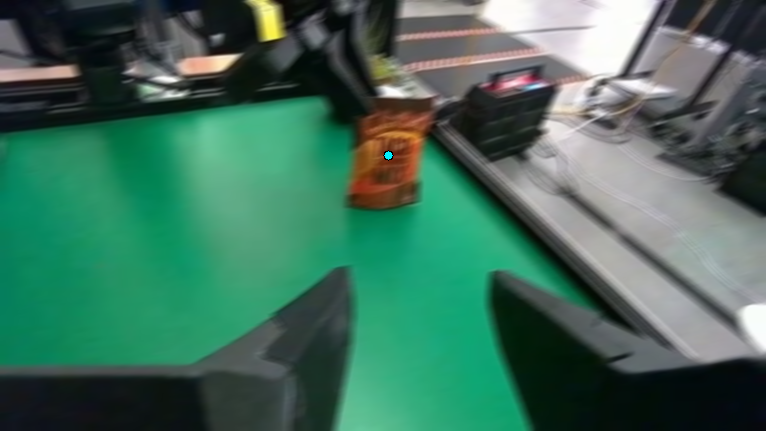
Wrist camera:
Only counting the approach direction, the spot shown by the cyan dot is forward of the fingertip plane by two hundred seventy-six millimetres.
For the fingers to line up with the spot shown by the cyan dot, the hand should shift ten millimetres to the left.
